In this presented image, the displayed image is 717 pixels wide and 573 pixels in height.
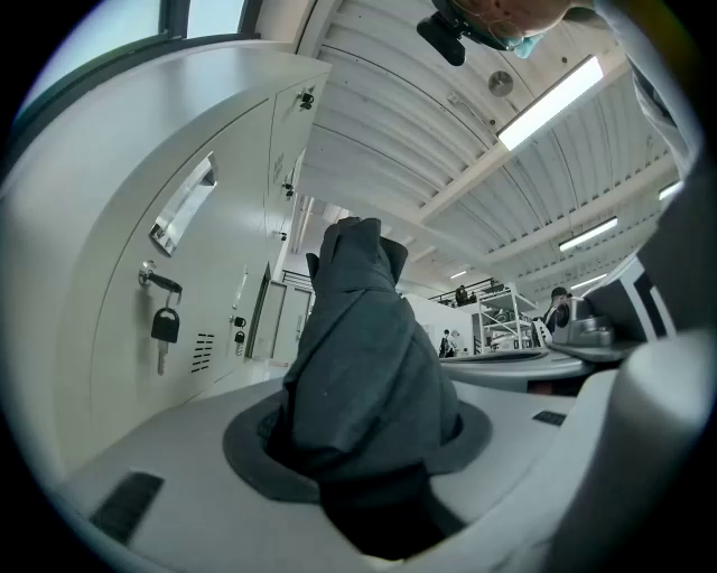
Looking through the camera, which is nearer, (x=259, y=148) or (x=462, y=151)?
(x=259, y=148)

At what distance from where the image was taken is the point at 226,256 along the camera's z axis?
0.244 metres

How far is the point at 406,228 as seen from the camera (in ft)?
7.174

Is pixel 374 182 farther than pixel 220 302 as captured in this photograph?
Yes

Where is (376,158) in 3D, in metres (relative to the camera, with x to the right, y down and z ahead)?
(0.205, -1.372, 1.573)

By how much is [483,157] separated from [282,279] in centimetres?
689.9

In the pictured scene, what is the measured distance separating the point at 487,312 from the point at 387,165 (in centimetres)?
274.5

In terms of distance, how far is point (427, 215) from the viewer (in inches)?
79.91

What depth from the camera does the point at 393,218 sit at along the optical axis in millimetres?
2045

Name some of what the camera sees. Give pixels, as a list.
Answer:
- locker doors (165,328)
- dark cloth (364,370)

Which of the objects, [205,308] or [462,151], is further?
[462,151]

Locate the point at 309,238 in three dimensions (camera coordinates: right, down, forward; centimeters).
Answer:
(-189.3, -180.2, 635.8)

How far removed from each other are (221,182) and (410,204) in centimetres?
235.0

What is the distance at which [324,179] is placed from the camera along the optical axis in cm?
172.9

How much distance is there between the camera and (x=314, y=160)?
1.621 m

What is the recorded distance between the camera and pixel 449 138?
124.5 cm

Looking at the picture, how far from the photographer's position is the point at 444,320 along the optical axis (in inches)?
230.69

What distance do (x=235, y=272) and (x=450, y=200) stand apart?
7.229 ft
